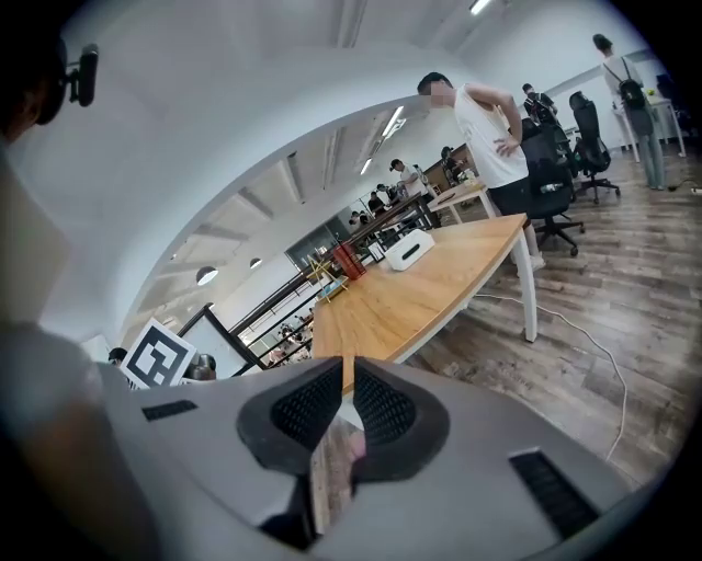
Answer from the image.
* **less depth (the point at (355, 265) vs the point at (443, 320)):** the point at (443, 320)
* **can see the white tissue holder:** yes
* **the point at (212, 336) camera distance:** 76.1 cm
